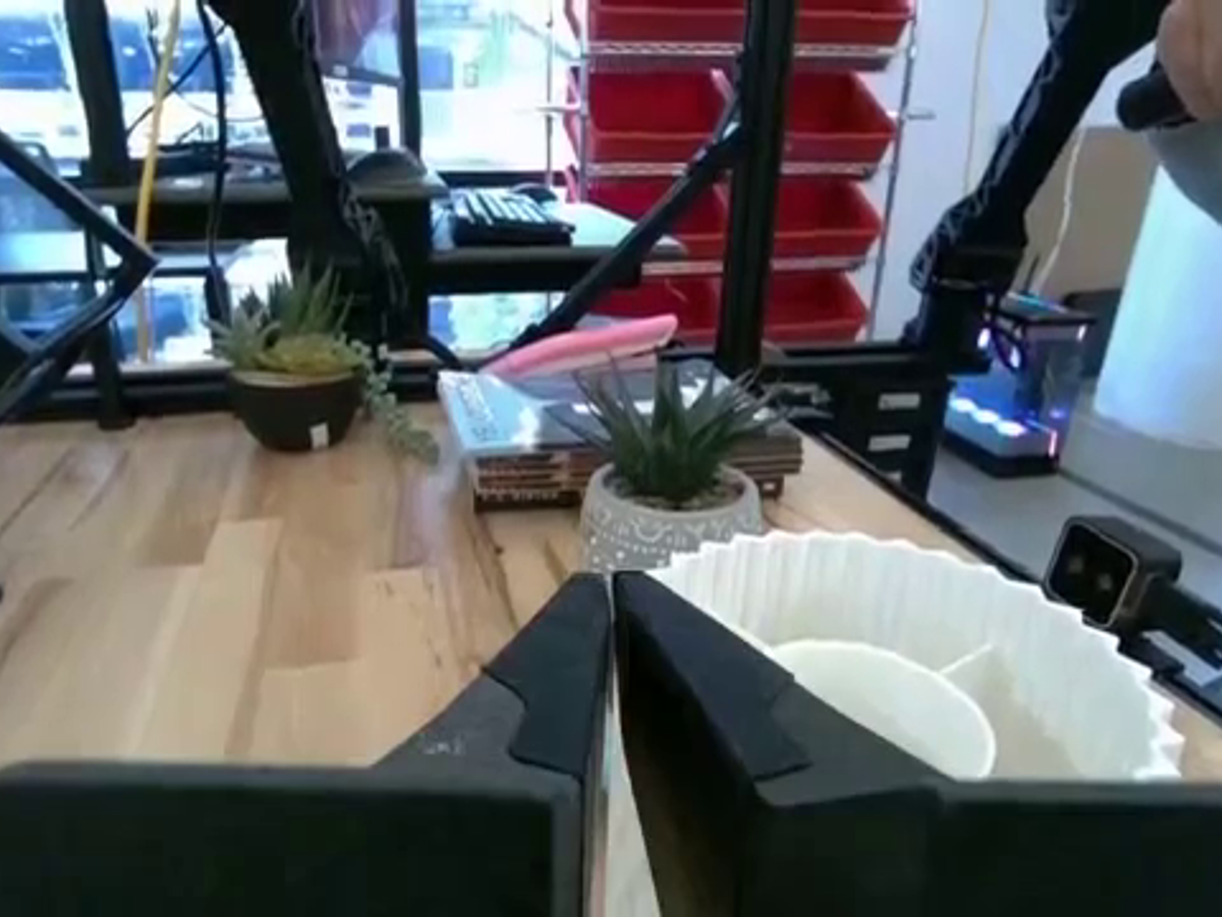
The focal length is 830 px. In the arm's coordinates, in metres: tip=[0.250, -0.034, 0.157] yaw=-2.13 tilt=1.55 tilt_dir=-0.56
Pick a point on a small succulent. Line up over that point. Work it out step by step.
Small succulent: at (670, 472)
Where the gripper would land: below the picture
Offset right in the picture: about 0.055 m
Offset up in the picture: about 0.307 m
Picture right, in the arm's axes = (cos(yaw), sin(yaw)) = (cos(-2.13), sin(-2.13)) = (-0.531, -0.848)
Picture up, in the arm's axes = (-sin(yaw), cos(yaw)) = (0.848, -0.531)
Move = offset right * picture right + offset up * picture up = 0.055 * (-0.531, -0.848) + 0.307 * (0.848, -0.531) = (0.231, -0.210) m
Target = tip + move = (0.250, -0.034) + (0.231, -0.210) = (0.481, -0.244) m
Length of the move = sqrt(0.231^2 + (-0.210)^2) = 0.312 m
Lined up before the move (within 0.02 m)? 0.312 >= 0.02, so no
